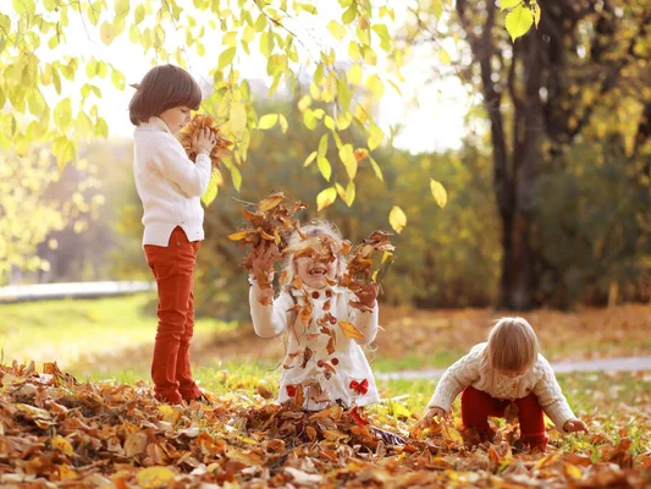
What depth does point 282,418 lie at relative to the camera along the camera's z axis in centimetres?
378

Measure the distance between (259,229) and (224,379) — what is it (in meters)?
2.03

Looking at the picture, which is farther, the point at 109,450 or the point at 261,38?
the point at 261,38

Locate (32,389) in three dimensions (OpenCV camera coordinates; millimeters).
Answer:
(-1265, 625, 3544)

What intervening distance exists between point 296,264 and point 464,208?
36.9ft

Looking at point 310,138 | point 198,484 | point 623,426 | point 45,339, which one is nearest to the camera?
point 198,484

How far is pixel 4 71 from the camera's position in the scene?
3.74 m

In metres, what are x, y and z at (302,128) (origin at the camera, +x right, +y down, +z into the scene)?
(-0.37, -1.83, 13.04)

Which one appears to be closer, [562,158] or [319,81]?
[319,81]

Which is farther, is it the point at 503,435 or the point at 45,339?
the point at 45,339

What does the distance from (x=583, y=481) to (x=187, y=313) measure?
84.6 inches

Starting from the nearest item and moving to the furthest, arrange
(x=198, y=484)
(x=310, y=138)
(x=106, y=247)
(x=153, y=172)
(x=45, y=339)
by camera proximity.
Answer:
1. (x=198, y=484)
2. (x=153, y=172)
3. (x=310, y=138)
4. (x=45, y=339)
5. (x=106, y=247)

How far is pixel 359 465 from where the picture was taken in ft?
10.1

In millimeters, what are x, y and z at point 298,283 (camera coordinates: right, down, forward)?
(-122, 175, 3736)

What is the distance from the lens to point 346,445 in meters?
3.55

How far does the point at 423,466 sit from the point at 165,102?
2.07m

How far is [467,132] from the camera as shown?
14.9 m

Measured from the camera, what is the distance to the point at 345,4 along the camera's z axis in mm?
3842

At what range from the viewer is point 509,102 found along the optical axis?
14.3m

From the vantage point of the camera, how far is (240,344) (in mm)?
13720

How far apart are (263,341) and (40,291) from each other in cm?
1502

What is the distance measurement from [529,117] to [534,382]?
397 inches

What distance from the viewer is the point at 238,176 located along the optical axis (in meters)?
4.64
